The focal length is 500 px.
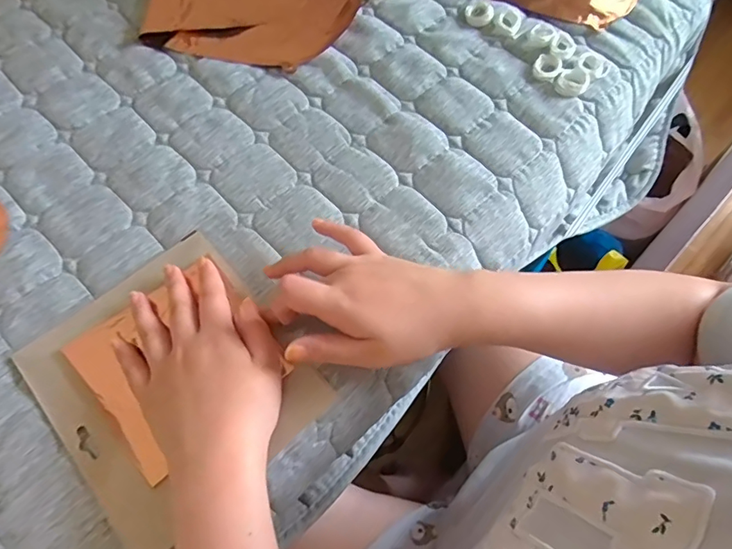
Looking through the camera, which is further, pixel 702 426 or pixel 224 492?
pixel 224 492

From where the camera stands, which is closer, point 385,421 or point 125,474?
point 125,474

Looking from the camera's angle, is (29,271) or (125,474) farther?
(29,271)

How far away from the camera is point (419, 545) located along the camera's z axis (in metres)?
0.539

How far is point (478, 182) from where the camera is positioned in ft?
1.474

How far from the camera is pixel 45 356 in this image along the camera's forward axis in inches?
16.65

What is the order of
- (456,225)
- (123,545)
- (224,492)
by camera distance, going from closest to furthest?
(224,492)
(123,545)
(456,225)

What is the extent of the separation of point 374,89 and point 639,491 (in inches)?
16.24

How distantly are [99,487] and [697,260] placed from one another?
849 mm

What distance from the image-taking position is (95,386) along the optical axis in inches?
16.22

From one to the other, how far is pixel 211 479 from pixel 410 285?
0.177 metres

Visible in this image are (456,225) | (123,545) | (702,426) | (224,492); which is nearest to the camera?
(702,426)

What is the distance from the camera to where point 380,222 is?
1.461ft

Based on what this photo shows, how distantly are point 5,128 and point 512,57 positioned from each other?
19.72 inches

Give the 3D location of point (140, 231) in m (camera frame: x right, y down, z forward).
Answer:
(-0.193, -0.039, 0.464)

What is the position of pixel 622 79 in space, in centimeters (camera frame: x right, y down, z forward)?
(26.8, -20.3, 48.7)

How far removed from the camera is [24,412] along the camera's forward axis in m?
0.408

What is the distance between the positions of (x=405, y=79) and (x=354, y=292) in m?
0.262

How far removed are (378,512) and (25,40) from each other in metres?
0.632

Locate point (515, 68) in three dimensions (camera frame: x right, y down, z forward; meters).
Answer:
(0.155, -0.213, 0.495)

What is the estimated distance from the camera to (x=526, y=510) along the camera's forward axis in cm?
29.8

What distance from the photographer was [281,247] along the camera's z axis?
17.57 inches

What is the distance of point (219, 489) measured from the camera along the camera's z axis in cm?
32.8
